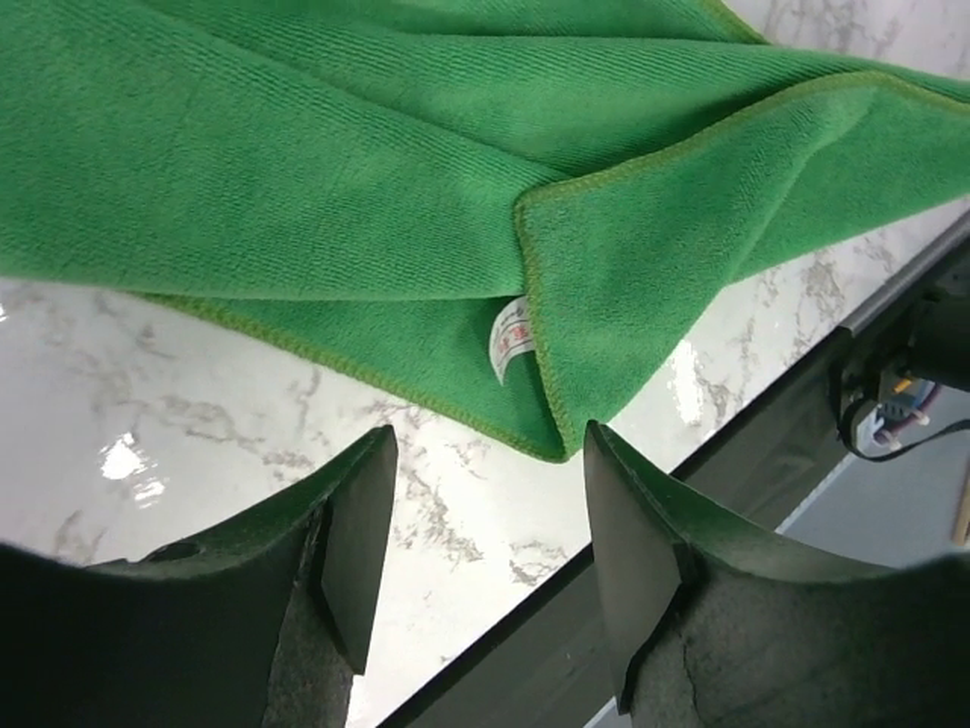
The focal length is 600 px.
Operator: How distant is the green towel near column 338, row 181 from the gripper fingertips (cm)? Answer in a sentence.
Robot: I'd put it at 8.2 centimetres.
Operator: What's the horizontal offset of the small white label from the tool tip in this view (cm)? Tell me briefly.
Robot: Roughly 0.8 centimetres right.
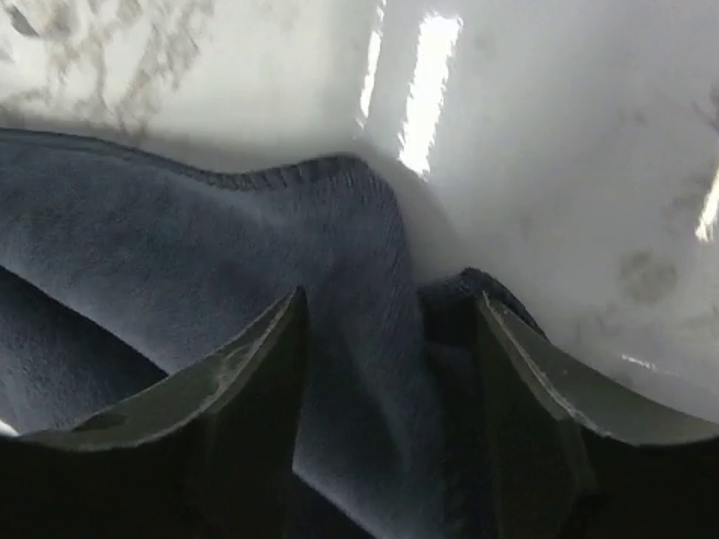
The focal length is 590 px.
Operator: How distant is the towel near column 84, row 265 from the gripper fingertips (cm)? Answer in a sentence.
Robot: I'd put it at 9.8 centimetres.
